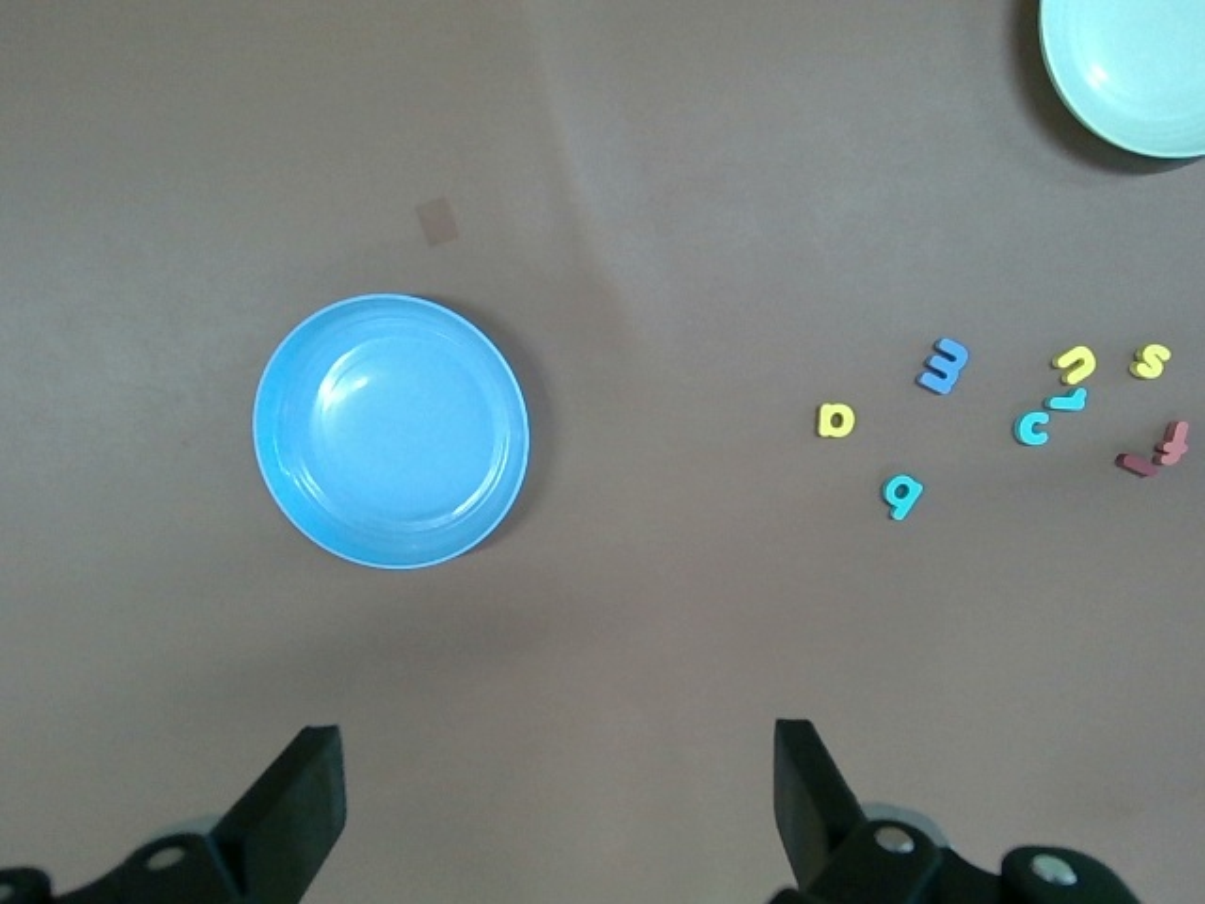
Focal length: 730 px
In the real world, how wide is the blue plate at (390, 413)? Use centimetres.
~19.7 cm

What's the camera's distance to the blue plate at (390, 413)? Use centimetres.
~53.7 cm

